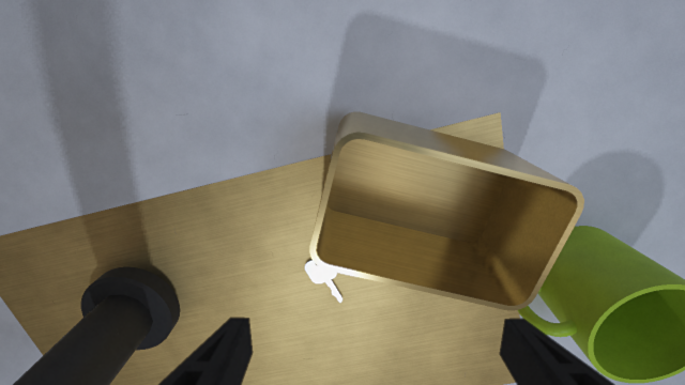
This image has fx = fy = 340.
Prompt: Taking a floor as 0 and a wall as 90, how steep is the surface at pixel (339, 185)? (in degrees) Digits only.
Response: 0

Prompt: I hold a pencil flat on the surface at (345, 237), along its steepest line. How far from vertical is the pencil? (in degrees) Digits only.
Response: 0

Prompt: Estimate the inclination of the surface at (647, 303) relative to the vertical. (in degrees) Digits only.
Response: 1

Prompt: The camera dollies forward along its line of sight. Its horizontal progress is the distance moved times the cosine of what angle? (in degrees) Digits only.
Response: 69

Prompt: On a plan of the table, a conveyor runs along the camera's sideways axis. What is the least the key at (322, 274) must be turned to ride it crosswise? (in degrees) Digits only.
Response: 31

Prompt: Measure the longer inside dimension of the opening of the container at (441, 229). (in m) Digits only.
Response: 0.148

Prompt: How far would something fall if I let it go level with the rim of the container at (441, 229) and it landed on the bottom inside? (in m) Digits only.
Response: 0.089

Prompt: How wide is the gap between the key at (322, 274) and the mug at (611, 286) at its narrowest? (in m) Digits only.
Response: 0.156

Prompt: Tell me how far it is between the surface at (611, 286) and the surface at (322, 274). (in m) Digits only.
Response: 0.229

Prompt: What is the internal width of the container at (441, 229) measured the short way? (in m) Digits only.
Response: 0.086

